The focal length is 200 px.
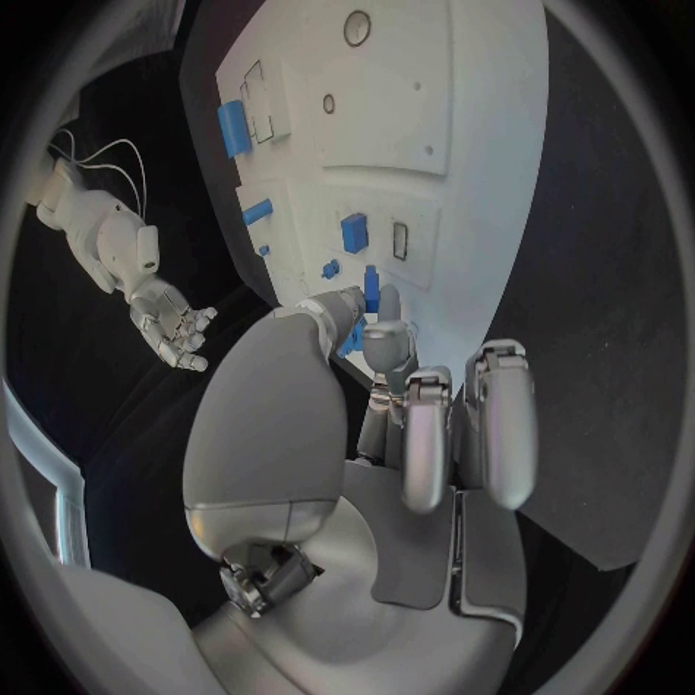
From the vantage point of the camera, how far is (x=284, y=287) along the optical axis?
38.0cm

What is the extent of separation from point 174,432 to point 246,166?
86.6 centimetres

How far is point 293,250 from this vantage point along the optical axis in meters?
0.252

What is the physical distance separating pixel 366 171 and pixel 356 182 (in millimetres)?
13

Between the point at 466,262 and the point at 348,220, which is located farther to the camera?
the point at 348,220

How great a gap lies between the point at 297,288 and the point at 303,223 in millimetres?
132

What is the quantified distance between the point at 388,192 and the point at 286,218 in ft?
0.481

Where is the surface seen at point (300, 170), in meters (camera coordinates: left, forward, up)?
(0.047, 0.167, 0.141)

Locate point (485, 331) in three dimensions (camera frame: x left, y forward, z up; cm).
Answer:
(-10.5, 13.1, 1.0)

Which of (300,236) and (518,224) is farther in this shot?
(300,236)

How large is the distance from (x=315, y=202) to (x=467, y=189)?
0.144m

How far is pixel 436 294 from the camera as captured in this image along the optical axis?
14.8cm

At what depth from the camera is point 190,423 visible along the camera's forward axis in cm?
64.7

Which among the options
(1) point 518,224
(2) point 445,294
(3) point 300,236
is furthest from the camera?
(3) point 300,236

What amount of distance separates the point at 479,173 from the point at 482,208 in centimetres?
1.7

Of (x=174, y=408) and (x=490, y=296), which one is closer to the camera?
(x=490, y=296)

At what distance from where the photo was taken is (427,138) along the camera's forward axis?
0.274 ft

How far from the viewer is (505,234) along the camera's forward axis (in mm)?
87

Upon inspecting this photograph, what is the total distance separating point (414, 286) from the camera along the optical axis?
160 millimetres

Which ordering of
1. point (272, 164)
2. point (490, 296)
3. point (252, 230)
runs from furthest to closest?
point (252, 230), point (272, 164), point (490, 296)

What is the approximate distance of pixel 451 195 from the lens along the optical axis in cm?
9.8

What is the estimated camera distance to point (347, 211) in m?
0.159

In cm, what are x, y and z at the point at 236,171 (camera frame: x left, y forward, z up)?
(18.9, 26.0, 23.9)
